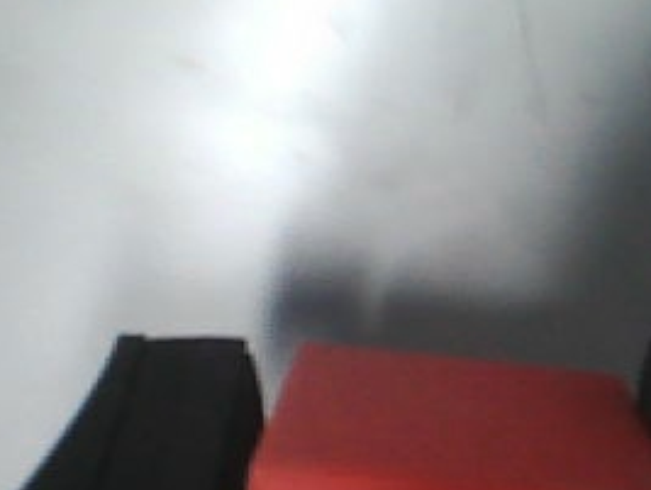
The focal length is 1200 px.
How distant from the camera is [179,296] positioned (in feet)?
0.560

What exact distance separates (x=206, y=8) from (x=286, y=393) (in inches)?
2.61

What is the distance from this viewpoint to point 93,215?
0.566 feet

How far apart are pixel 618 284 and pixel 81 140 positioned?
75mm

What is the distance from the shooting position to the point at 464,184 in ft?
0.524

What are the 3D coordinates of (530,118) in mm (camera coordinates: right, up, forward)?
(27, 17, 156)

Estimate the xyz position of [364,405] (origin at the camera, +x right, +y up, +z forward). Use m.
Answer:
(0.004, -0.014, 0.108)

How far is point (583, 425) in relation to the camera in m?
0.106

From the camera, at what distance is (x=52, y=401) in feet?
0.580

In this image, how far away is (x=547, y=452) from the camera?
10.0cm

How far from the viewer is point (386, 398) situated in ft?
0.360

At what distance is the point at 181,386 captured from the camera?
10.6cm

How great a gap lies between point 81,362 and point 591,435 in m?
0.090

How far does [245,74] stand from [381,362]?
0.184ft

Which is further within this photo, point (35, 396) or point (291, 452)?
point (35, 396)

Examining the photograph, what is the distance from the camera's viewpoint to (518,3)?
6.07 inches

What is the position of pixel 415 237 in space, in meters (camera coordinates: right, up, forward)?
(0.012, 0.001, 0.162)

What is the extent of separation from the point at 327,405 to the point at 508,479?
1.9cm
